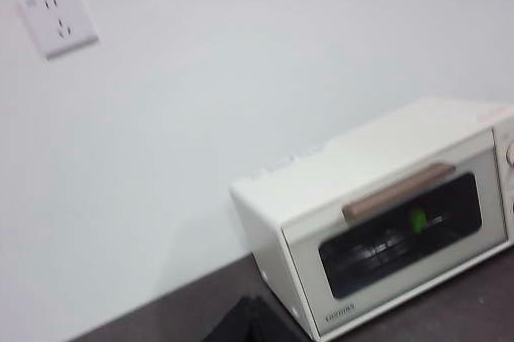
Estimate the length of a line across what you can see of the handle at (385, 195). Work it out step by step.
Actual size ≈ 13.5 cm
Edges: (344, 215), (450, 165)
Size in the image = √((450 − 344)² + (215 − 165)²) = 117 px
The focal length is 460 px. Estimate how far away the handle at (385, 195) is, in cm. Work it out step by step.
Distance from the camera = focal length × actual size / size in the image = 460 × 13.5 / 117 = 53.1 cm
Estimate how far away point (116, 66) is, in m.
0.74
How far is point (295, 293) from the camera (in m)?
0.56
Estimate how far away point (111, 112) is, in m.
0.76
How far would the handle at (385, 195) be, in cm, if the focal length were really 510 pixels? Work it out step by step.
Distance from the camera = focal length × actual size / size in the image = 510 × 13.5 / 117 = 58.8 cm
